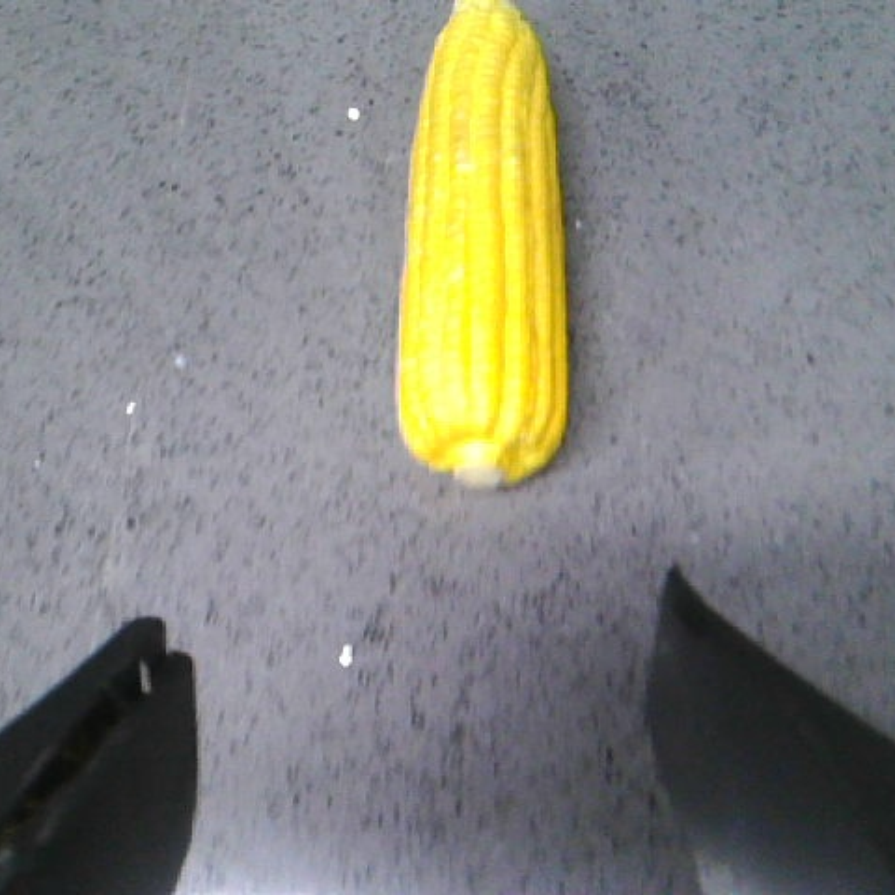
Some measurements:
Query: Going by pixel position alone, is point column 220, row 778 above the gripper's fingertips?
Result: No.
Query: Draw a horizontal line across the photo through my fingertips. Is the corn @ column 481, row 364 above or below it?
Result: Above.
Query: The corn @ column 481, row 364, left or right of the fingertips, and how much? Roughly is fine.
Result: Right 0.02 m.
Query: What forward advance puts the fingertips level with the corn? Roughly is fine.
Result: Approx. 0.14 m.
